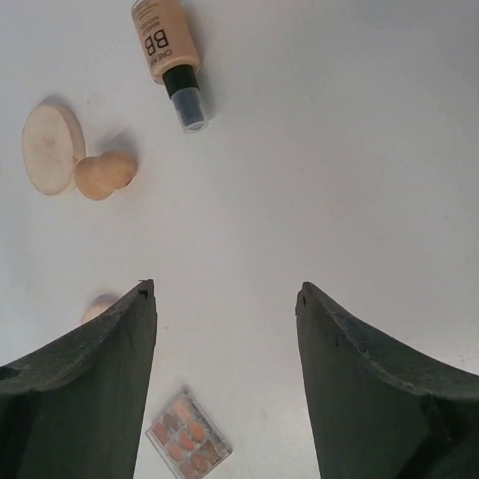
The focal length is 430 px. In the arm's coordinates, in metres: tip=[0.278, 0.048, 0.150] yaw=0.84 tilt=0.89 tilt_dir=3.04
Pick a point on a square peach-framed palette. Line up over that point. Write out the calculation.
Square peach-framed palette: pixel (185, 436)
Going straight down, the gripper lands at: (365, 226)
Gap right in the picture: about -0.143 m
Gap up in the picture: about -0.206 m
Picture right, in the arm's axes = (cos(yaw), sin(yaw)) = (cos(0.84), sin(0.84)) = (0.667, 0.745)
Picture up, in the arm's axes = (-sin(yaw), cos(yaw)) = (-0.745, 0.667)
Move = gap right * picture right + gap up * picture up = -0.143 * (0.667, 0.745) + (-0.206) * (-0.745, 0.667) = (0.058, -0.244) m
New position = tip + move = (0.278, 0.048) + (0.058, -0.244) = (0.336, -0.196) m
Length of the move = sqrt(0.058^2 + (-0.244)^2) = 0.251 m
Lined up already (within 0.02 m)? 0.251 >= 0.02, so no
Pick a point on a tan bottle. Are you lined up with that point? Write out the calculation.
Tan bottle: pixel (152, 19)
Going straight down, the gripper lands at: (365, 226)
Gap right in the picture: about -0.146 m
Gap up in the picture: about 0.133 m
Picture right, in the arm's axes = (cos(yaw), sin(yaw)) = (cos(0.84), sin(0.84)) = (0.667, 0.745)
Picture up, in the arm's axes = (-sin(yaw), cos(yaw)) = (-0.745, 0.667)
Move = gap right * picture right + gap up * picture up = -0.146 * (0.667, 0.745) + 0.133 * (-0.745, 0.667) = (-0.196, -0.020) m
New position = tip + move = (0.278, 0.048) + (-0.196, -0.020) = (0.082, 0.028) m
Length of the move = sqrt((-0.196)^2 + (-0.020)^2) = 0.197 m
Lined up (within 0.02 m)? 0.197 >= 0.02, so no
